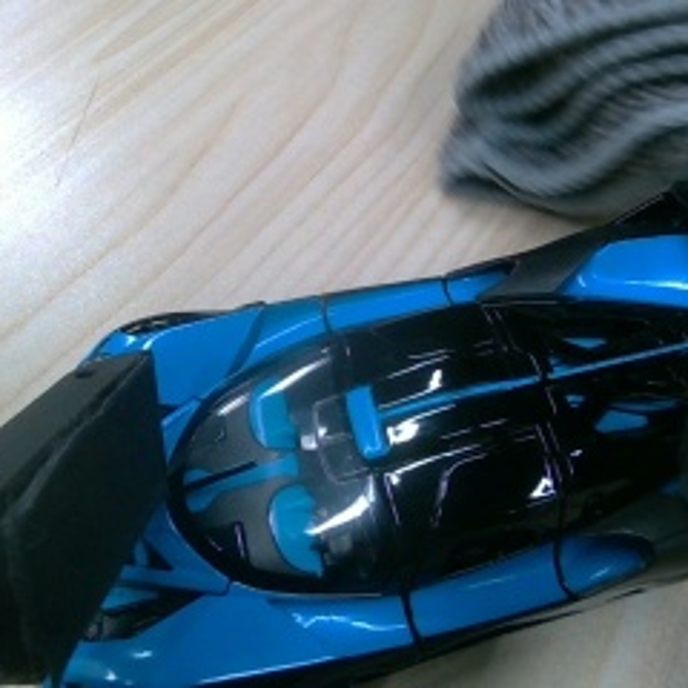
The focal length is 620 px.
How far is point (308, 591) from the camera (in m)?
0.093
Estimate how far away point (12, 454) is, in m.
0.064
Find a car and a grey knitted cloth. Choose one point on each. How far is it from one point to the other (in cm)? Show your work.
Car: at (422, 428), depth ~ 9.4 cm
Grey knitted cloth: at (629, 96), depth ~ 14.3 cm
Difference across the image ~ 8.8 cm
Depth difference = 14.3 - 9.4 = 4.9 cm
Total distance = sqrt(difference across the image**2 + depth difference**2) = sqrt(8.8**2 + 4.9**2) = 10.1 cm
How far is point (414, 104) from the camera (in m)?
0.184
